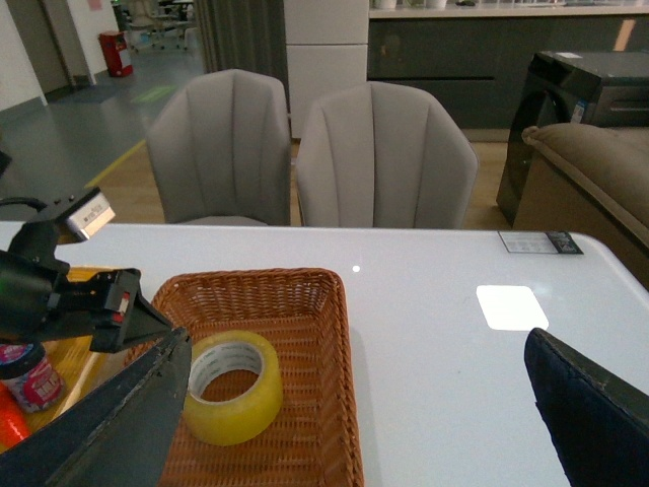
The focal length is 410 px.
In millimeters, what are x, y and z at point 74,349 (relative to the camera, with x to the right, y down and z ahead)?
(-333, 134, 532)

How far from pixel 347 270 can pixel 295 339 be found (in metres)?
0.190

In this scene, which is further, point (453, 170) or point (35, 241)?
point (453, 170)

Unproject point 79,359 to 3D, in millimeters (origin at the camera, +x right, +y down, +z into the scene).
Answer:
(-317, 144, 518)

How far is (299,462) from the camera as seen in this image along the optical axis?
402 mm

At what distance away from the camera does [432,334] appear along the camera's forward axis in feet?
1.855

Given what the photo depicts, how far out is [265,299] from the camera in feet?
1.856

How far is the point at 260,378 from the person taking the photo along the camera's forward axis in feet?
1.365

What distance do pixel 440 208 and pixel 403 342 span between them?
2.068ft

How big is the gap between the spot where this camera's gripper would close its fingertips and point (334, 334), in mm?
391

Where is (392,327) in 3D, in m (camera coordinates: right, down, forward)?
(0.096, 0.111, 0.572)

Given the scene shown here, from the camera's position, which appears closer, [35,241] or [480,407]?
[35,241]

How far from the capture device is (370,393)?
0.479 metres

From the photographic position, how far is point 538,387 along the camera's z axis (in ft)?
0.306

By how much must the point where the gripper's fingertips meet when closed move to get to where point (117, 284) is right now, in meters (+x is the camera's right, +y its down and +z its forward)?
(-0.166, 0.005, 0.205)

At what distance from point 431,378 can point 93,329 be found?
1.247ft

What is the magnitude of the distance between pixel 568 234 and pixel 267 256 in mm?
591

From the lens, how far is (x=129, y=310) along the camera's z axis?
1.038 ft

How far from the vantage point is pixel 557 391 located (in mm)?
86

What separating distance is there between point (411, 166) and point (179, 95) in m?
0.709

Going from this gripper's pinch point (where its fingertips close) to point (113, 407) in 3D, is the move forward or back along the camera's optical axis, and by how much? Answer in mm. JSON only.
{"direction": "back", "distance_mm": 30}

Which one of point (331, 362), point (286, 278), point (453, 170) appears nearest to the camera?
point (331, 362)

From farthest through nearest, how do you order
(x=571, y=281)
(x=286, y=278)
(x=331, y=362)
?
(x=571, y=281), (x=286, y=278), (x=331, y=362)

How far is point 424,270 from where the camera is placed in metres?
0.700

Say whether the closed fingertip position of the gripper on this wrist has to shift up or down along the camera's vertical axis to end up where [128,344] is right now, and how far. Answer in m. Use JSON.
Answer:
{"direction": "down", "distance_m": 0.057}

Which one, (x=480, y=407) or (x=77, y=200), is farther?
(x=480, y=407)

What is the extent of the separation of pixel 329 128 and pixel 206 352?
734 millimetres
